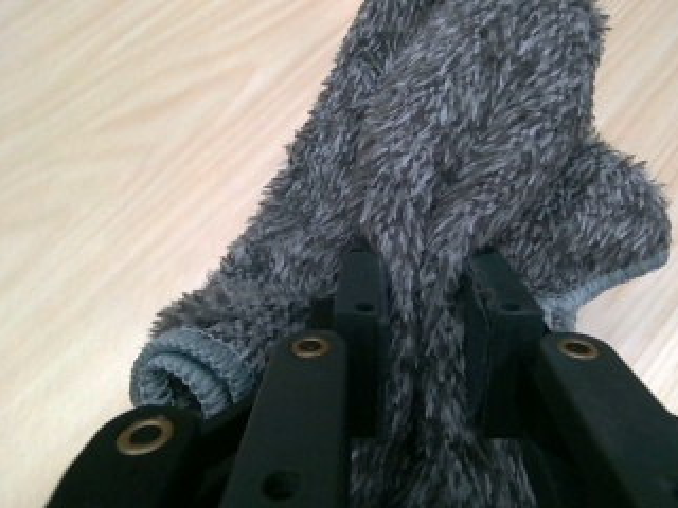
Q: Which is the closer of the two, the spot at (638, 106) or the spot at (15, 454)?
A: Looks like the spot at (15, 454).
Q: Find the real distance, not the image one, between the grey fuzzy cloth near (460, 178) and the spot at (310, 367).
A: Best guess: 5.2cm.
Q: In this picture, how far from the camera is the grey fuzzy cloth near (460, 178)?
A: The grey fuzzy cloth near (460, 178) sits about 9.5cm away.
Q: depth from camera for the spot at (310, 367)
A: Looks like 6.8cm.
